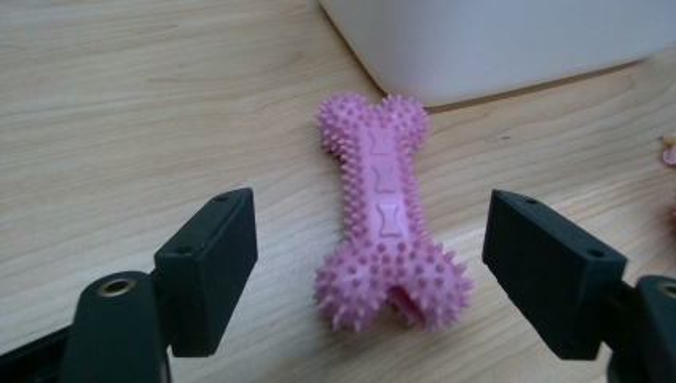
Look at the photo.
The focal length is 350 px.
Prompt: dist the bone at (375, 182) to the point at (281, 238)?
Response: roughly 5.1 centimetres

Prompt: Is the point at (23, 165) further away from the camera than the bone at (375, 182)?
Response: yes

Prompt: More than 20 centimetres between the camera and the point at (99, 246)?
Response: no

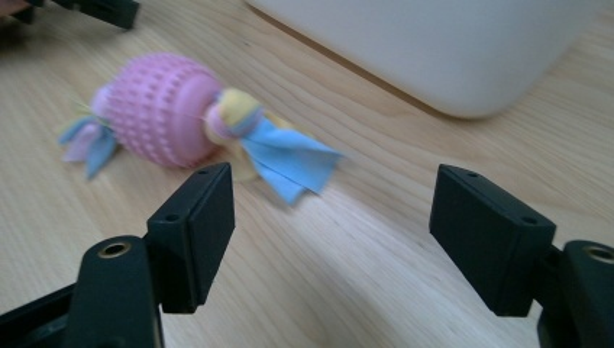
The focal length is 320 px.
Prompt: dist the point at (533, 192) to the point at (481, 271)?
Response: roughly 11.1 centimetres

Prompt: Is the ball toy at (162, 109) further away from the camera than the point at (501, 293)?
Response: yes

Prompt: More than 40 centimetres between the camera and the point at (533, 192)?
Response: no

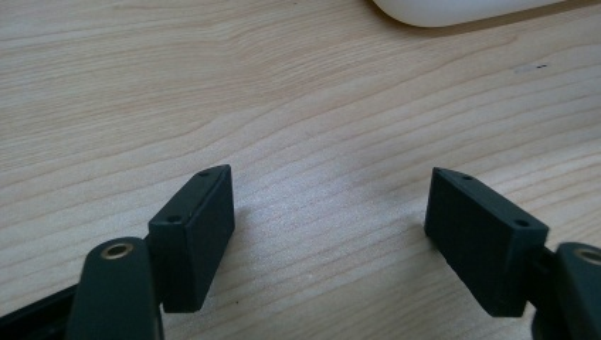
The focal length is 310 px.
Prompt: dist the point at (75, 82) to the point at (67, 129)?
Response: roughly 2.7 centimetres

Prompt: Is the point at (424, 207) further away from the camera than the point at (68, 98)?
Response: no

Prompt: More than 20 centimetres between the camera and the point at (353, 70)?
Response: no

